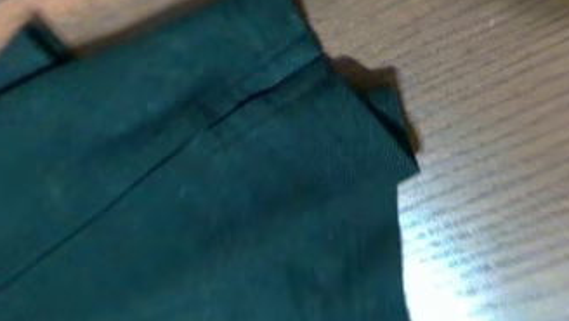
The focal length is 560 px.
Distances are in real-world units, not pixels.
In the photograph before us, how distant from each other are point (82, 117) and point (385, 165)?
0.110 meters

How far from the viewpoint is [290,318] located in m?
0.212

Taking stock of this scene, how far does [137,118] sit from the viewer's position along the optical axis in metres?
0.204

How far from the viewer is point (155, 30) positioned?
0.197m

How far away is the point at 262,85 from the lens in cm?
19.3

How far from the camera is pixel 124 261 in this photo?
21.9 centimetres

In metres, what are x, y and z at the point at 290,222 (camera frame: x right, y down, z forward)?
(0.002, 0.023, 0.204)

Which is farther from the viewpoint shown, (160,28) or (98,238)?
(98,238)

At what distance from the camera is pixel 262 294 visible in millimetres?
213

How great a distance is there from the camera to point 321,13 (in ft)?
0.619

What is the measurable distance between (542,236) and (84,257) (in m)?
0.170

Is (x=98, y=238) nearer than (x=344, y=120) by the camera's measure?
No

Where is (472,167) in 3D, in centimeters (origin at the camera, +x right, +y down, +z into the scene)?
(6.4, 0.2, 18.8)

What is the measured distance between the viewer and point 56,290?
0.746 feet

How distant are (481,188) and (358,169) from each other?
0.139ft

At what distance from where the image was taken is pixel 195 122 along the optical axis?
0.200 meters

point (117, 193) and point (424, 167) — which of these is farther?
point (117, 193)

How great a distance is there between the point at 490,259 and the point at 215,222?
99mm

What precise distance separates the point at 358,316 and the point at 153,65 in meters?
0.117

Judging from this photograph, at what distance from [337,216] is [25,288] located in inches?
5.18

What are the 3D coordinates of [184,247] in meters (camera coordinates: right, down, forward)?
(-0.038, 0.033, 0.214)
